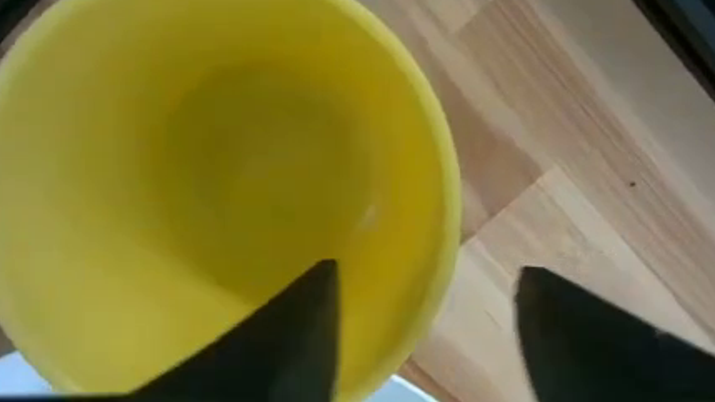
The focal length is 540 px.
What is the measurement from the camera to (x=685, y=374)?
6.1cm

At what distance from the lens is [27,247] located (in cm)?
10.6

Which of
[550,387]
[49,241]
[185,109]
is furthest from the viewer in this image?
[185,109]

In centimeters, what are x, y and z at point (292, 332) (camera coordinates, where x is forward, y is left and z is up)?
(7.4, 0.9, -1.8)

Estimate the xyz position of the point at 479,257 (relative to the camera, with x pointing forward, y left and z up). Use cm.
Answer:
(19.1, -4.3, -2.0)

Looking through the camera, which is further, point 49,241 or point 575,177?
point 575,177

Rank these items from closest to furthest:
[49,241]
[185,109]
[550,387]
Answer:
[550,387] → [49,241] → [185,109]

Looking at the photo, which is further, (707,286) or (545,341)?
(707,286)

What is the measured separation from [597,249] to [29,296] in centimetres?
17.1

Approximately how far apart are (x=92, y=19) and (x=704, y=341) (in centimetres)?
21.7

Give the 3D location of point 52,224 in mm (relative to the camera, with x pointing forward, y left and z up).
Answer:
(114, 63, -5)

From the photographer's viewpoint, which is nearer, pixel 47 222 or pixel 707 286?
pixel 47 222

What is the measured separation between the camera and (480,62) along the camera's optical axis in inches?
7.08

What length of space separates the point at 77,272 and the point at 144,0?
0.059m

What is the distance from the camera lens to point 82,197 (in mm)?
124

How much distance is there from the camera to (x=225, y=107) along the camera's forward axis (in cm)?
16.5

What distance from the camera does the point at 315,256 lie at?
17.5cm

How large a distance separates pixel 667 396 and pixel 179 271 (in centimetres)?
12.8

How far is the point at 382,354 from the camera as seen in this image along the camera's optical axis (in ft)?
0.333

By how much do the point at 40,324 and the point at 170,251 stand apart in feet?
0.178

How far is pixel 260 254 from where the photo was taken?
177 mm

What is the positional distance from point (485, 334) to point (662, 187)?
8.1 cm

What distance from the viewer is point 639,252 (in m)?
0.189
